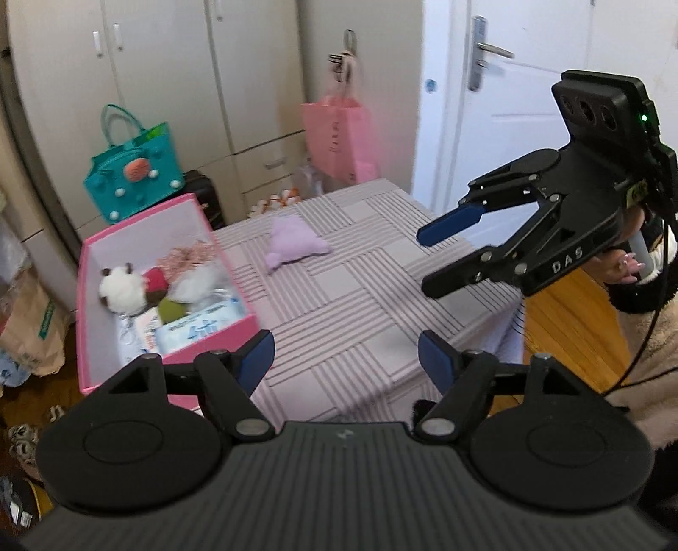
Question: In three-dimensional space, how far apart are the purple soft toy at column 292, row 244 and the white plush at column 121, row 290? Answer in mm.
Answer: 273

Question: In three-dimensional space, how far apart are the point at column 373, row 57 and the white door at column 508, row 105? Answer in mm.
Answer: 454

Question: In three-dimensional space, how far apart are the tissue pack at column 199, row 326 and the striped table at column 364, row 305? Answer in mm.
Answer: 223

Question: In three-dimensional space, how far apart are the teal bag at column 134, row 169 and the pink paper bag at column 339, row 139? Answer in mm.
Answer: 645

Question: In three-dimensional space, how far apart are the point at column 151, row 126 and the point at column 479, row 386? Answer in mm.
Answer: 1179

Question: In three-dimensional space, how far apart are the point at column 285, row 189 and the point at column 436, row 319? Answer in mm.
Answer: 1158

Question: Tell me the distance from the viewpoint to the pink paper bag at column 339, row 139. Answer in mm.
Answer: 965

